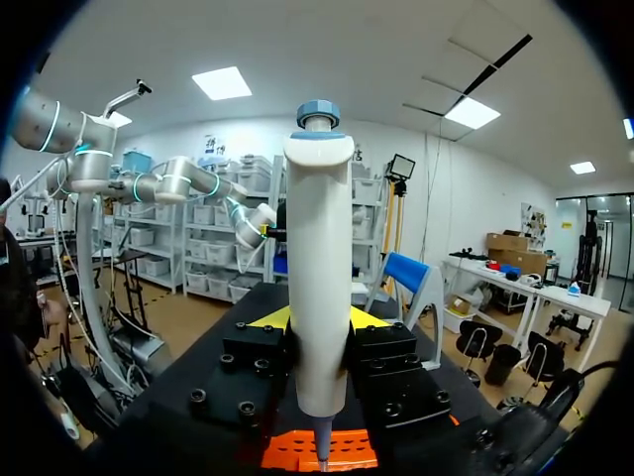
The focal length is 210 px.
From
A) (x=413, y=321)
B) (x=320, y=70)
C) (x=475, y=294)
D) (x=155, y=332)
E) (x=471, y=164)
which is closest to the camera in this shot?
(x=413, y=321)

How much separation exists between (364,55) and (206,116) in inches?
99.90

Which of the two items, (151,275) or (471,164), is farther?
(471,164)

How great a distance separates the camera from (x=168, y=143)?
270.3cm

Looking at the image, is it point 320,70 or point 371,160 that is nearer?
point 320,70

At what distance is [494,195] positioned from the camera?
8.800ft

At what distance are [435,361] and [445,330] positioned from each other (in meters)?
2.066

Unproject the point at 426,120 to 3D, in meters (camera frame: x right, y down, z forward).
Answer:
(1.451, -1.534, 2.327)

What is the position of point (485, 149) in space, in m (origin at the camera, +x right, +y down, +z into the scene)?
(2.827, -1.415, 2.551)

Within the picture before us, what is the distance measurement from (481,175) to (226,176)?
386.9cm

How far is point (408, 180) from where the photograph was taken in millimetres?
2689

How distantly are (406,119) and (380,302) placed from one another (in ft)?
8.492

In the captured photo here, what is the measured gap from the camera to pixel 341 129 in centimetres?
268.3

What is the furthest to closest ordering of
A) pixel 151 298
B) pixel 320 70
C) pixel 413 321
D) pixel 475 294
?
pixel 475 294 → pixel 151 298 → pixel 320 70 → pixel 413 321

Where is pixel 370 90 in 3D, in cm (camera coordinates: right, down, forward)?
(56.2, -159.4, 193.1)

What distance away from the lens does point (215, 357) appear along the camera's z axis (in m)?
0.394

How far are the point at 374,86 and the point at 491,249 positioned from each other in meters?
2.998

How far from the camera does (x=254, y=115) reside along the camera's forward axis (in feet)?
8.814

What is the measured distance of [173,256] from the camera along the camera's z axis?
224.2 centimetres

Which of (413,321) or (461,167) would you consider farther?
(461,167)

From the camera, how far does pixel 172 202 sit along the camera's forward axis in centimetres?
64.1

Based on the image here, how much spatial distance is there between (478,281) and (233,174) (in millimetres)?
3921

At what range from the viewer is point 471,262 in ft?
6.391
